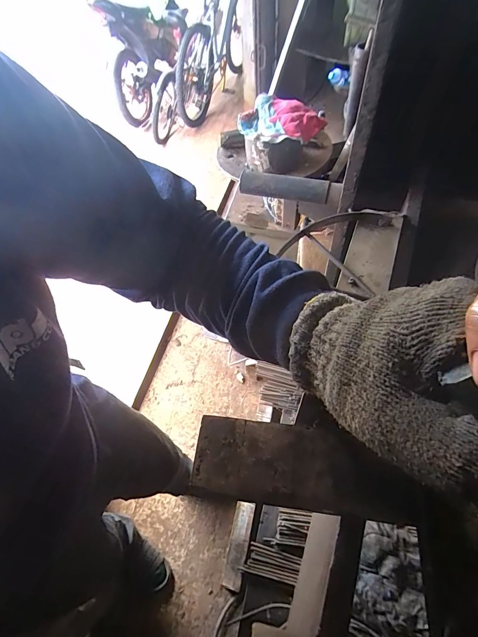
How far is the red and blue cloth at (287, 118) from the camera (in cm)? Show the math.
Endpoints: (238, 115), (326, 125)
True size ≈ 16.4 cm
Size in pixels = sqrt((326 - 238)^2 + (125 - 115)^2) = 89 px
Focal length ≈ 330 px
Distance from the camera = focal length * true size / size in pixels = 330 * 16.4 / 89 = 60.8 cm
